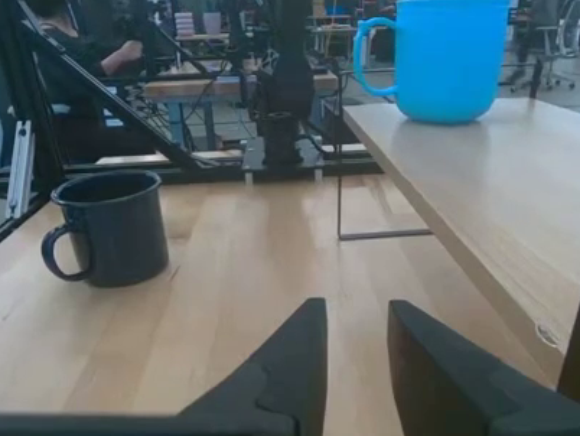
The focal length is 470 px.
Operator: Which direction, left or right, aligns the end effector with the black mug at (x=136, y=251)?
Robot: I'm going with left.
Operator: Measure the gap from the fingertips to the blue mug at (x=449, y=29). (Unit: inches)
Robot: Close to 12.7 in.
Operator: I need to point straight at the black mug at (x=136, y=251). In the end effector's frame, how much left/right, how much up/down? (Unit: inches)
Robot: The gripper should go 7.0 in to the left and 4.0 in down.
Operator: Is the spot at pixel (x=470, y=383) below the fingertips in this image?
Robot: Yes.
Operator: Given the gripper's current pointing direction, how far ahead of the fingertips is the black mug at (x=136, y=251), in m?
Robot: 0.330 m in the pointing direction.
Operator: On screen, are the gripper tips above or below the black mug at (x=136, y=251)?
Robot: The gripper tips appear below the black mug at (x=136, y=251) in the frame.
